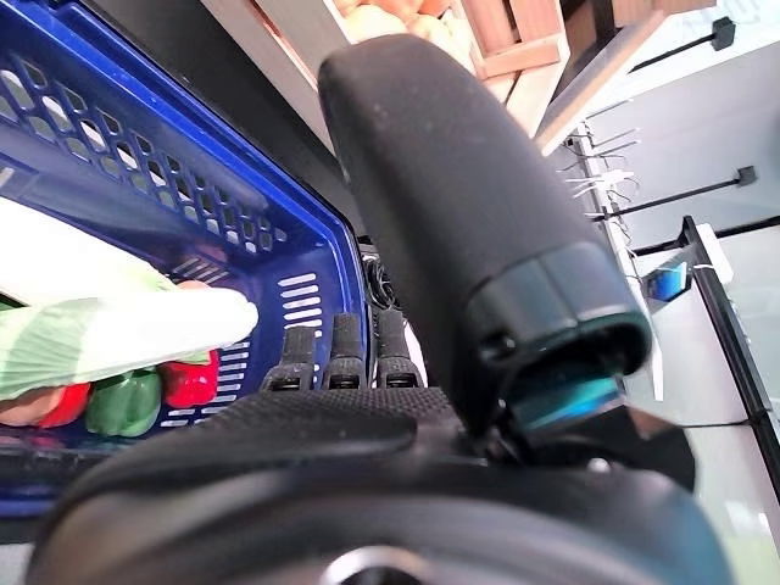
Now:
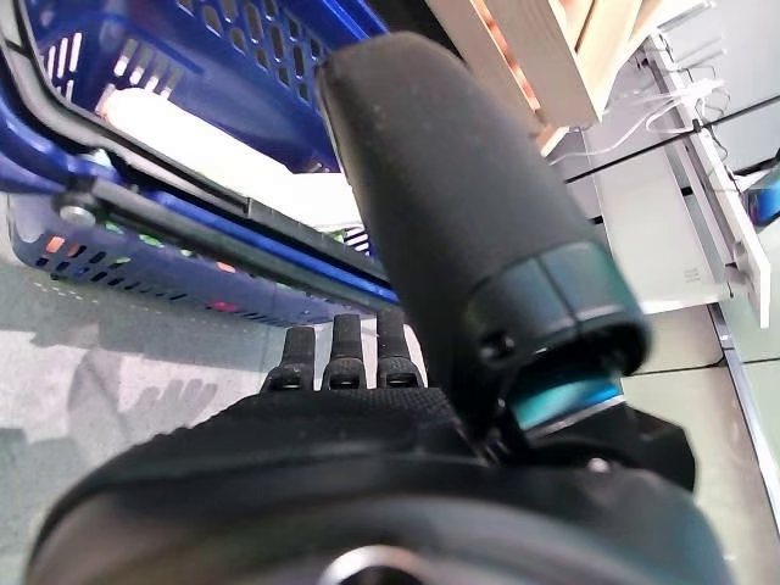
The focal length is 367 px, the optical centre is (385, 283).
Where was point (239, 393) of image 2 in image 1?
hidden
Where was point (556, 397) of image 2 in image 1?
moved
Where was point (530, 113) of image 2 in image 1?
hidden
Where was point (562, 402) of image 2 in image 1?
moved
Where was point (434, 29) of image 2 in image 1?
[319, 147]
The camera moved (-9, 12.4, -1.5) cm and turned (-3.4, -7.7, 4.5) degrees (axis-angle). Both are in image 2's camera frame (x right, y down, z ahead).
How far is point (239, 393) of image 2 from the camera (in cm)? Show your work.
Match in image 1: hidden, so can't triangulate
Depth by eye ≈ 52.3 cm
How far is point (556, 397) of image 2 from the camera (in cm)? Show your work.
Match in image 1: it moved, so can't triangulate
Depth by eye ≈ 5.8 cm
